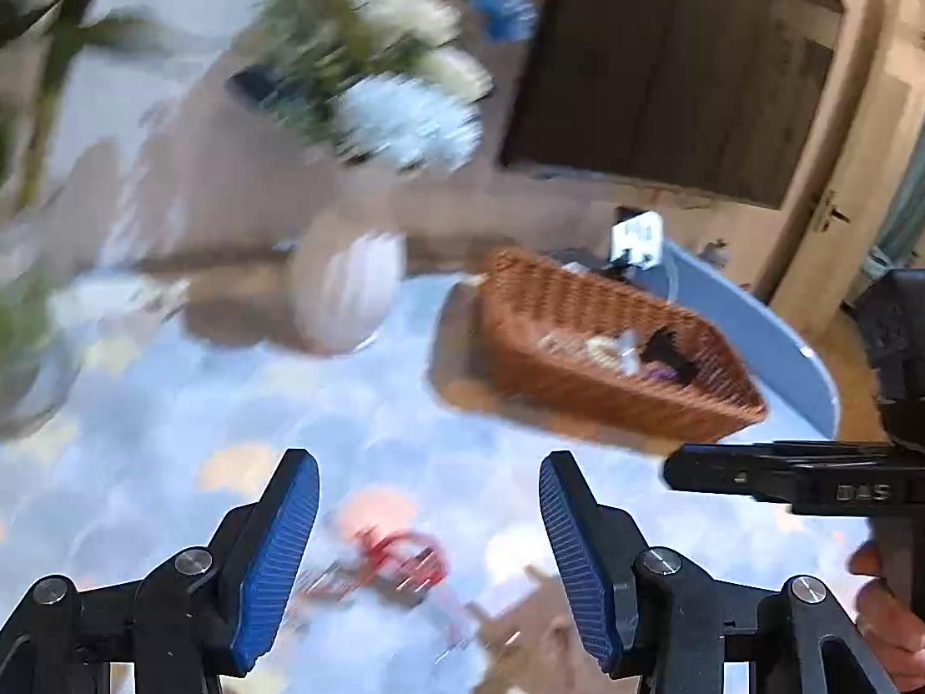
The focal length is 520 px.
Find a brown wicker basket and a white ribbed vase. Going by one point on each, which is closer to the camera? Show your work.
Brown wicker basket: pixel (529, 296), depth: about 54.3 cm
White ribbed vase: pixel (349, 263), depth: about 37.5 cm
Comparison: 37.5 < 54.3
Closer to the camera: white ribbed vase
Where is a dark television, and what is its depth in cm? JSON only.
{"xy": [682, 47], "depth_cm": 47.7}
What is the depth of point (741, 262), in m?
1.350
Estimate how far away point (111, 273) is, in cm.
37.6
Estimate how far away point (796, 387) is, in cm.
56.0
